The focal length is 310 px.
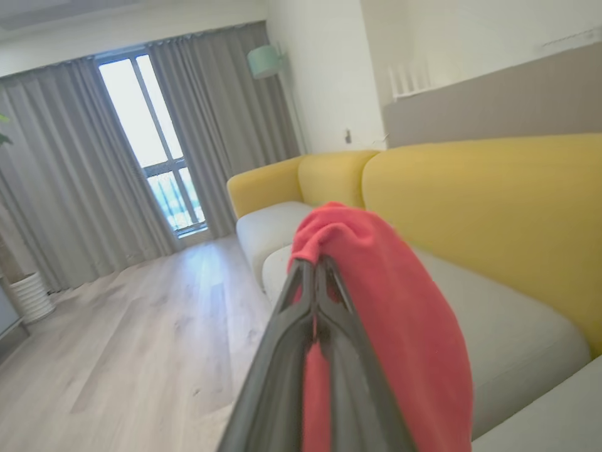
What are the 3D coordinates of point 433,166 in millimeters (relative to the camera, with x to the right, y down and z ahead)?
(460, -205, 1051)

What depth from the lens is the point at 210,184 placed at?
3471 mm

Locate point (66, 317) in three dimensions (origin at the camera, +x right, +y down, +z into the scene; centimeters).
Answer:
(-187.4, 72.9, 242.4)

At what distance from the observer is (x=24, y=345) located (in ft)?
6.896

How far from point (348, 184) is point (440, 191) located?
74.2 centimetres

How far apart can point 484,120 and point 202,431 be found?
4.986ft

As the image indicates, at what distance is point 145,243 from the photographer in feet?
11.173

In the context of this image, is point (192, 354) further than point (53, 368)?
No

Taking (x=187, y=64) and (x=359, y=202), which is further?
(x=187, y=64)

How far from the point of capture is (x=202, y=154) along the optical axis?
3.401m

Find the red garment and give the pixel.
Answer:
[400,327]

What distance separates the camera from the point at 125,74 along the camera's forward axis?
3.227 meters

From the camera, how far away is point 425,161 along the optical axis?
3.643 feet

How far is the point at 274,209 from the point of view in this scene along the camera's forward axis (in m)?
2.384

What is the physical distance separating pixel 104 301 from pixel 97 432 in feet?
5.414

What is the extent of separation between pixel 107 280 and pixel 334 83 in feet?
9.320

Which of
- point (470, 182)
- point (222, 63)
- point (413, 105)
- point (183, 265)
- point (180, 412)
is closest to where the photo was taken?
point (470, 182)

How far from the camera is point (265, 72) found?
293.5 centimetres
